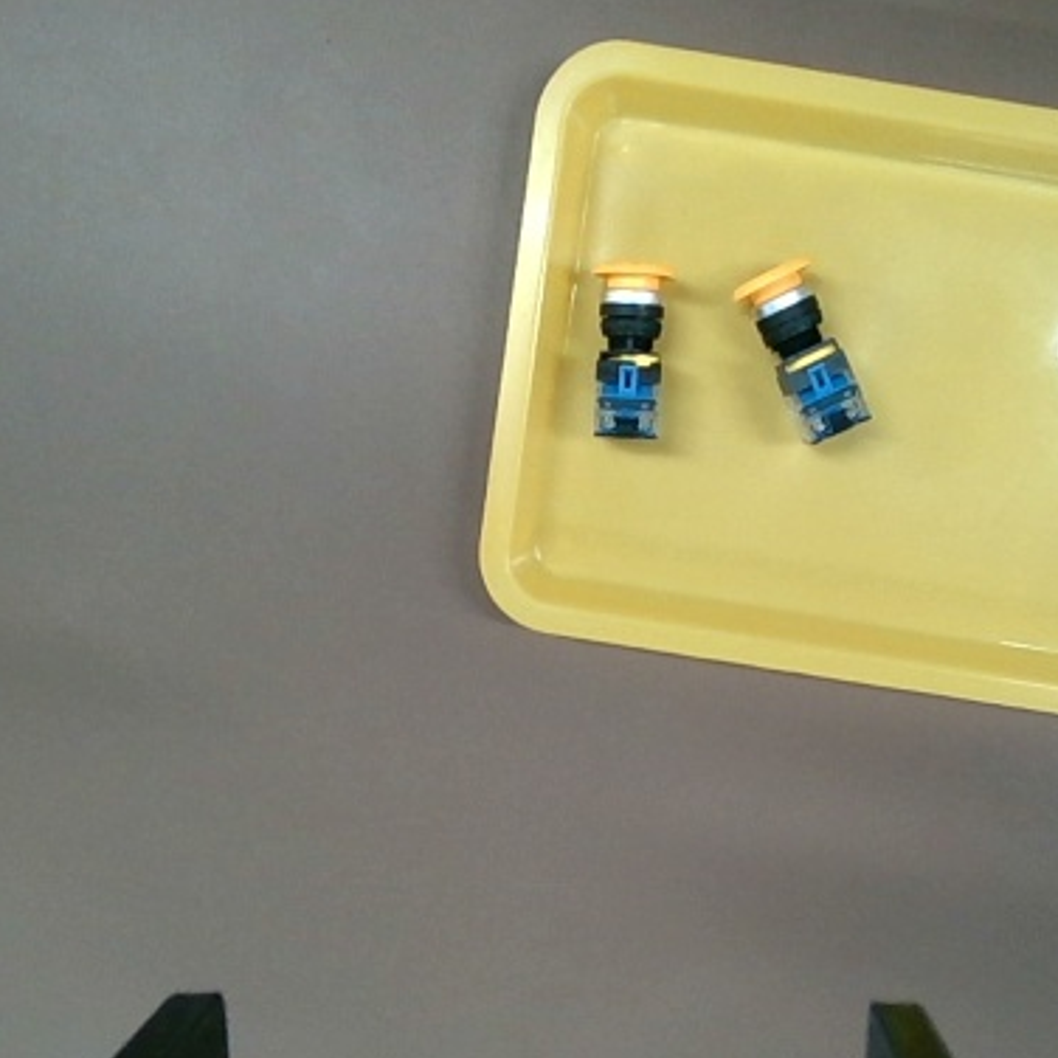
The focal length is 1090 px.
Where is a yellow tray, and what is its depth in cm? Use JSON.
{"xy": [1036, 279], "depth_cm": 50.7}
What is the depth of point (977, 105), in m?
0.473
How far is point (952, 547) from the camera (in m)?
0.533
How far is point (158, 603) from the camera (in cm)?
55.2
